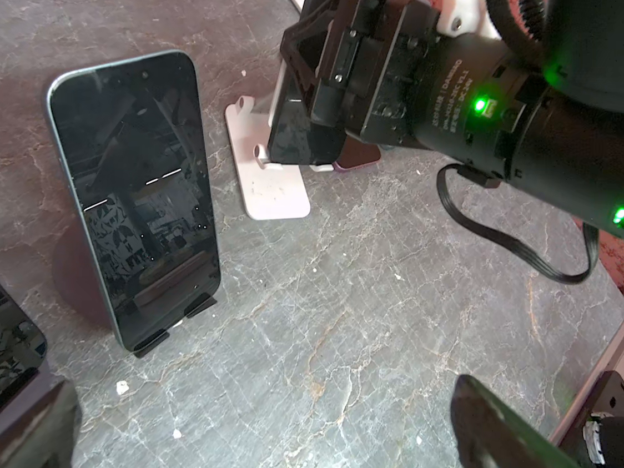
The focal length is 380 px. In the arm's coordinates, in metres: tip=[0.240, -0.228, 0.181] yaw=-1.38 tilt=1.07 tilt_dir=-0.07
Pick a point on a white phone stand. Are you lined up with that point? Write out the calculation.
White phone stand: at (270, 189)
Spot straight below the gripper: (145, 413)
Gap right in the picture: about 0.081 m
Gap up in the picture: about 0.163 m
Picture right, in the arm's axes = (cos(yaw), sin(yaw)) = (cos(-1.38), sin(-1.38)) = (0.190, -0.982)
Picture up, in the arm's axes = (-sin(yaw), cos(yaw)) = (0.982, 0.190)
Move = gap right * picture right + gap up * picture up = 0.081 * (0.190, -0.982) + 0.163 * (0.982, 0.190) = (0.175, -0.049) m
Goal = tip + move = (0.240, -0.228) + (0.175, -0.049) = (0.415, -0.277) m
Distance to move = sqrt(0.175^2 + (-0.049)^2) = 0.182 m
Lined up (within 0.02 m)? 0.182 >= 0.02, so no
